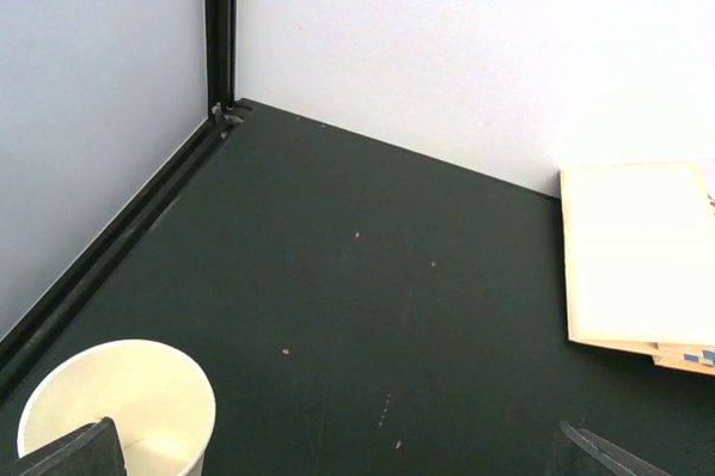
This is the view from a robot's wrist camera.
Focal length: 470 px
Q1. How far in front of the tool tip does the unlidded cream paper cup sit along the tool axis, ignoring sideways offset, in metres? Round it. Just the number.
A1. 0.15

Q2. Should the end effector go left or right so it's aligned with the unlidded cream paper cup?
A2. left

